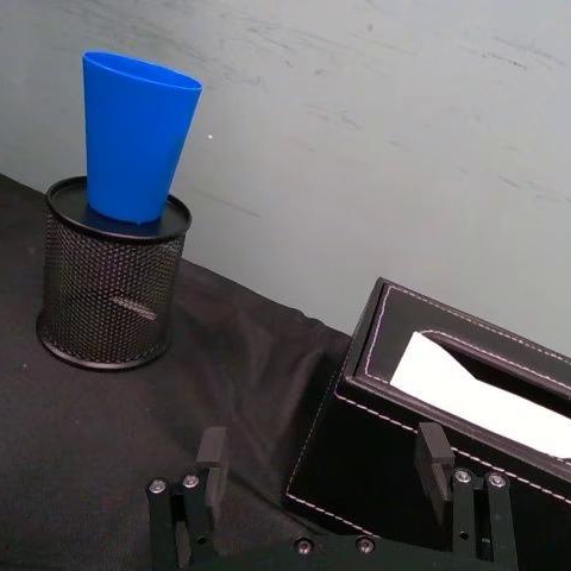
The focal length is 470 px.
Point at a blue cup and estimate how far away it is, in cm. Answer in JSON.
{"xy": [139, 101], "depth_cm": 22.9}
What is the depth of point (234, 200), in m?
0.737
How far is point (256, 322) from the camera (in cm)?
39.0
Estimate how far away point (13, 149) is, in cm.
83.4
